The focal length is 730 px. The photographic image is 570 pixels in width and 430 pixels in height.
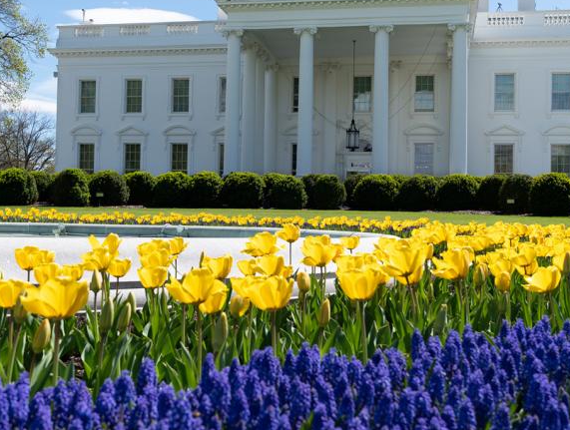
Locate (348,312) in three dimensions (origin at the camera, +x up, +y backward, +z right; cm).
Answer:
(-50, -374, 33)

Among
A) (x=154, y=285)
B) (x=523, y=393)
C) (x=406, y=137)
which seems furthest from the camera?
(x=406, y=137)

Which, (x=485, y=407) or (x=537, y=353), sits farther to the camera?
(x=537, y=353)

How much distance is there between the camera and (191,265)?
16.9ft

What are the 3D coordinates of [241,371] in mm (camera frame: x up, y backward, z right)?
(-468, -2200, -130)

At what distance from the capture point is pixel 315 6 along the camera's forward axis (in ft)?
111

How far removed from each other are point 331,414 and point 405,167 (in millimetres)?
36728

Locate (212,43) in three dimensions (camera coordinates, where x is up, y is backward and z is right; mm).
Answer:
(9361, -40331, -3940)

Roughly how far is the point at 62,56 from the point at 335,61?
51.9 feet

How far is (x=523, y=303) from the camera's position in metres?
3.92

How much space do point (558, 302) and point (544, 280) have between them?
0.83m

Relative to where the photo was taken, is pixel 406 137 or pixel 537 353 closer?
pixel 537 353

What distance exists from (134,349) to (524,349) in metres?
1.52

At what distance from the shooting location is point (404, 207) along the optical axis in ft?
96.1

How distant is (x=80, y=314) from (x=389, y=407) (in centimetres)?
248

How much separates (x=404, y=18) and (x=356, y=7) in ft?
7.52

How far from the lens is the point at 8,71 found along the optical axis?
30.4 meters

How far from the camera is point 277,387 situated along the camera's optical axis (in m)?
2.24

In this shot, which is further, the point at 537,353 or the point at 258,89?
the point at 258,89

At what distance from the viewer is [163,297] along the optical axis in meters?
3.42

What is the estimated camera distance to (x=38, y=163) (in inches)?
2890

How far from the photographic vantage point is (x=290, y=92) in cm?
4040

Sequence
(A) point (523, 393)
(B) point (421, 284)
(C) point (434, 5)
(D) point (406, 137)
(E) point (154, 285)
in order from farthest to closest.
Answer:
(D) point (406, 137) > (C) point (434, 5) > (B) point (421, 284) > (E) point (154, 285) > (A) point (523, 393)
